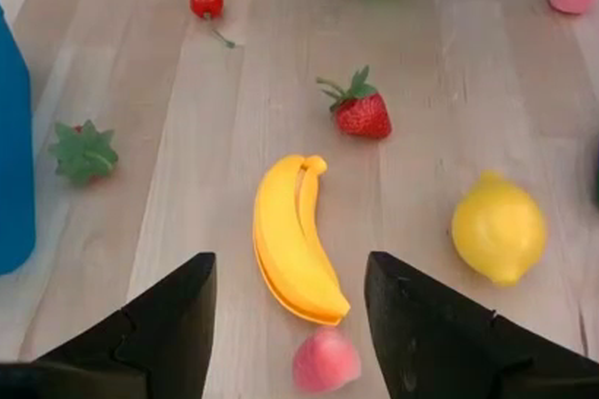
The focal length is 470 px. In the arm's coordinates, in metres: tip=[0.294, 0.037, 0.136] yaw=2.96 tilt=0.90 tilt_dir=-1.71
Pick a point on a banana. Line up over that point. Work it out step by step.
Banana: at (294, 237)
Going straight down, the gripper lands at: (292, 379)
Offset right in the image ≈ 0.005 m
Offset up in the image ≈ 0.064 m
Image right, in the arm's axes = (cos(yaw), sin(yaw)) = (cos(2.96), sin(2.96)) = (-0.984, 0.181)
Image up, in the arm's axes = (-sin(yaw), cos(yaw)) = (-0.181, -0.984)
Move = offset right × image right + offset up × image up = 0.005 × (-0.984, 0.181) + 0.064 × (-0.181, -0.984) = (-0.017, -0.062) m
Goal = tip + move = (0.294, 0.037) + (-0.017, -0.062) = (0.277, -0.025) m
Length of the move = √((-0.017)² + (-0.062)²) = 0.064 m
Lined up already (within 0.02 m)? 0.064 ≥ 0.02, so no
